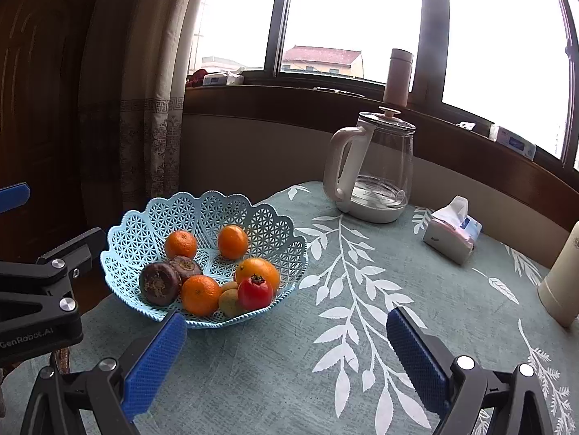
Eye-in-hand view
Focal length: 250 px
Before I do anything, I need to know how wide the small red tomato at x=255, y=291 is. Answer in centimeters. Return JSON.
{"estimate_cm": 2.9}
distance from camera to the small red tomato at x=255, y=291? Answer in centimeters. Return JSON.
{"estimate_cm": 19.3}
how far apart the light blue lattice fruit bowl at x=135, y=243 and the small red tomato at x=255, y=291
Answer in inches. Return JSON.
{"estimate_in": 6.6}
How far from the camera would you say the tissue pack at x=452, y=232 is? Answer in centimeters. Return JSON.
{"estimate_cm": 35.7}
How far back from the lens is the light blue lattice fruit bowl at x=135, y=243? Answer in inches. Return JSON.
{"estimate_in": 10.0}
